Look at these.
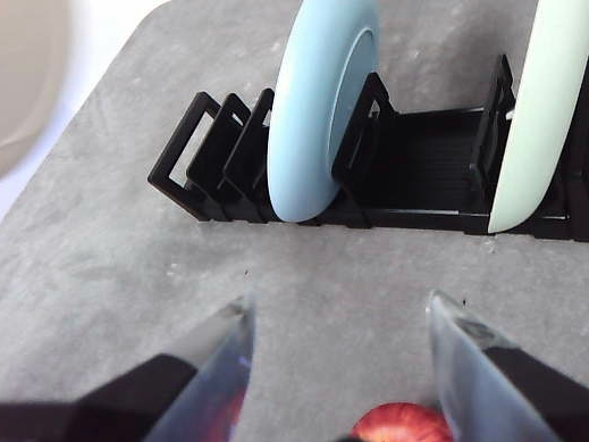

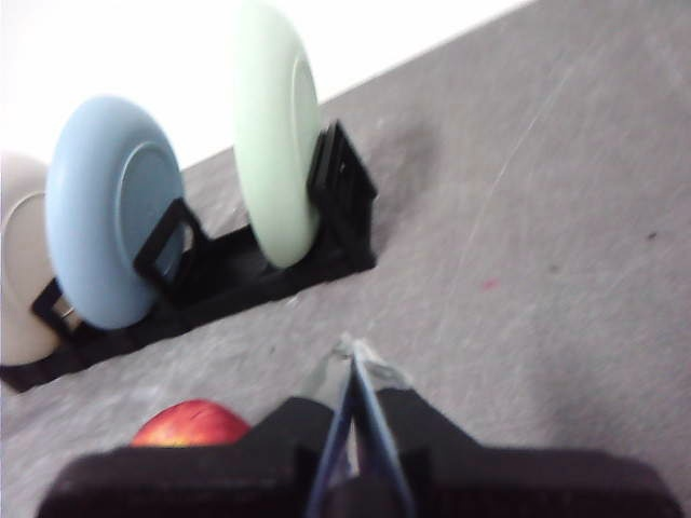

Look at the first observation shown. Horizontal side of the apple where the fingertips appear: left
